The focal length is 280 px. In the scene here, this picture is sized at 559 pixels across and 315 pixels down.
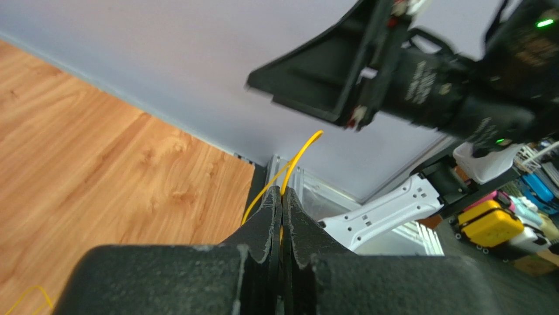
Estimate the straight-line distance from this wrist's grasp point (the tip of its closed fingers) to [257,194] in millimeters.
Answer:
461

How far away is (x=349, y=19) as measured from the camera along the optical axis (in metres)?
0.19

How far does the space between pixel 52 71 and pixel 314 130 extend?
1.735 ft

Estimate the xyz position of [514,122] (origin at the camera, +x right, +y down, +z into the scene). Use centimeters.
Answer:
(16.8, -2.7, 20.4)

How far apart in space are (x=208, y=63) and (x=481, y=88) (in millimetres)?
499

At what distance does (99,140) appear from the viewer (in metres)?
0.48

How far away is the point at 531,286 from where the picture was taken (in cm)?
251.3

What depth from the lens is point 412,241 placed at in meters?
0.78

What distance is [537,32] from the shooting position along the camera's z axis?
0.16m

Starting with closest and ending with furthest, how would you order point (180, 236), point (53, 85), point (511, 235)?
point (180, 236), point (53, 85), point (511, 235)

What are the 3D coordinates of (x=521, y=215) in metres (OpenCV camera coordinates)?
(1.823, 0.420, 2.149)

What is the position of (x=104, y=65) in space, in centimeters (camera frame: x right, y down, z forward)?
(-37.8, -19.9, 59.3)

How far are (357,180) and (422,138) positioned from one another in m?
0.19

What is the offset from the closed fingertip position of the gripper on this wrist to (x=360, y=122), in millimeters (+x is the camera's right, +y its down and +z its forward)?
(60, -48, 70)

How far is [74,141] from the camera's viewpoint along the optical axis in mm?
456

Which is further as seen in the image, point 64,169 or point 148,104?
point 148,104

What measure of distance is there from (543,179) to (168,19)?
9.411ft

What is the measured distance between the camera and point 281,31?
53.1cm

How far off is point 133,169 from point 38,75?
0.25 meters

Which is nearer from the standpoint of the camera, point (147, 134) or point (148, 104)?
point (147, 134)

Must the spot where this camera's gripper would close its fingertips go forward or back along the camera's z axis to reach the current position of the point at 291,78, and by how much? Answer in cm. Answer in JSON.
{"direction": "forward", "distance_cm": 6.1}

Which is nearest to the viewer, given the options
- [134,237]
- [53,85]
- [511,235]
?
[134,237]

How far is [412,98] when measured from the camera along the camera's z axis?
0.704 feet

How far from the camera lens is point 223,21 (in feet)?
1.73

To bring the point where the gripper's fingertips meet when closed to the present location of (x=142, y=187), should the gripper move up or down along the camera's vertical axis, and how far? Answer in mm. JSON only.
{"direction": "down", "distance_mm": 27}

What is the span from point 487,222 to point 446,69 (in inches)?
102.87

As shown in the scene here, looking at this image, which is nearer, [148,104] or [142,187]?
[142,187]
